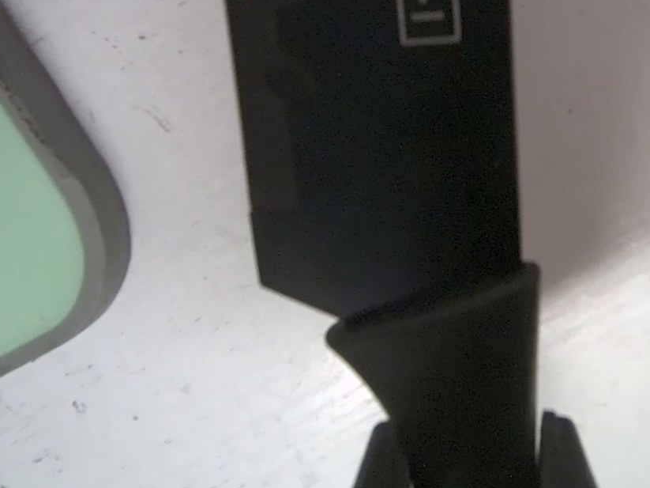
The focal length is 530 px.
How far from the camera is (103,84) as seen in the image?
0.132 m

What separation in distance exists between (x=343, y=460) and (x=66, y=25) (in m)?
0.118

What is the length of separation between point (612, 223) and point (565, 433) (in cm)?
4.5

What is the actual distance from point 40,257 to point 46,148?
0.027 m

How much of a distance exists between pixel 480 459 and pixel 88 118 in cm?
11.0

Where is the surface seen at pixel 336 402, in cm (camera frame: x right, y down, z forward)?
(0.5, 3.7, 14.8)

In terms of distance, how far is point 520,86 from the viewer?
10.3cm

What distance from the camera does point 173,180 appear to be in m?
0.137

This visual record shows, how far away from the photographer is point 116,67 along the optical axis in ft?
0.425

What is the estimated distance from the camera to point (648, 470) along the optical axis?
0.422ft

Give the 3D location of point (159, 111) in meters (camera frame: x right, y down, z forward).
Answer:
(-0.036, -0.029, 0.131)

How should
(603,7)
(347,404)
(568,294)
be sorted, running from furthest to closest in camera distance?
(347,404)
(568,294)
(603,7)

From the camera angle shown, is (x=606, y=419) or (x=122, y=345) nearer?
(x=606, y=419)

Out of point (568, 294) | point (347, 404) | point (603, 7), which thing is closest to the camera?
point (603, 7)

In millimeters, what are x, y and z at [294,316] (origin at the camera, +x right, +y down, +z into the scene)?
(-6, 16, 142)

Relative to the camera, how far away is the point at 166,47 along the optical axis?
0.124m

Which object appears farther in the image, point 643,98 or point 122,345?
point 122,345

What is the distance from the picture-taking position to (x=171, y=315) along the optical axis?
15.2 cm

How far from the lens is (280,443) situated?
6.22 inches

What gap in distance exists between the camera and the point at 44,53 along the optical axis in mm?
133

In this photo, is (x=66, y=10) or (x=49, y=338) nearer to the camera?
(x=66, y=10)

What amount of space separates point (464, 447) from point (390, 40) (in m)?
0.053
